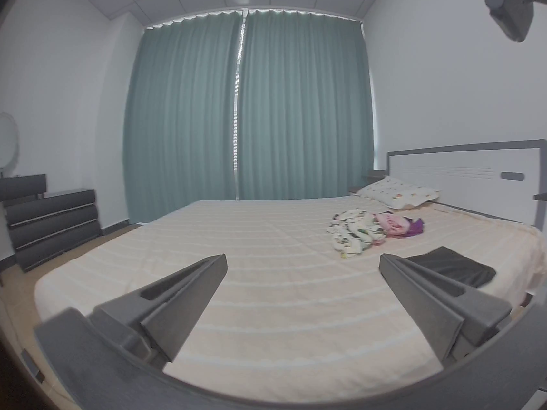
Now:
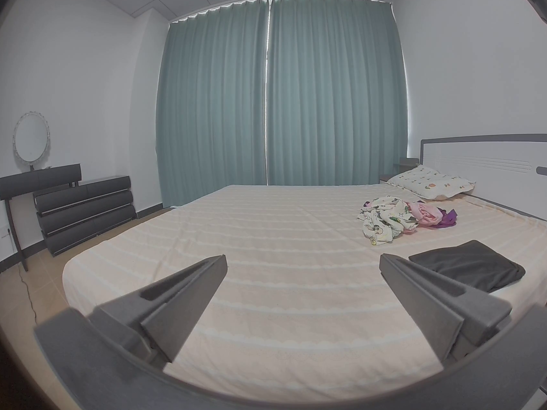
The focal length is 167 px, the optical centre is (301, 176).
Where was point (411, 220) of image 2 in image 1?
[379, 231]
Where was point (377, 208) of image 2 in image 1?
[345, 221]
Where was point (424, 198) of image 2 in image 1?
[391, 208]
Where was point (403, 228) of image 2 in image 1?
[372, 239]
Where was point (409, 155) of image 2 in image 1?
[376, 167]
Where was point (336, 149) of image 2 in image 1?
[306, 163]
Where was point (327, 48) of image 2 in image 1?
[298, 64]
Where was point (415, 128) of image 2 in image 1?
[381, 141]
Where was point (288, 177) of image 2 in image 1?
[258, 191]
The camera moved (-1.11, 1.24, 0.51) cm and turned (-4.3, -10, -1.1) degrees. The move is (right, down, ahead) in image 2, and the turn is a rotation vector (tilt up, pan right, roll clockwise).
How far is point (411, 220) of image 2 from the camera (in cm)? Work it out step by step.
Match in image 1: (379, 231)
Lens distortion: too large to triangulate
Depth by eye ≈ 56.5 cm
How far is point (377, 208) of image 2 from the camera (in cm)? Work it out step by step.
Match in image 1: (345, 221)
Lens distortion: small
Corrected for the turn = (345, 221) rotated by (4.3, 10, 1.1) degrees = (376, 211)
Parallax in y = 211 − 208 = 3 px, too small to triangulate
Depth by eye ≈ 68.9 cm
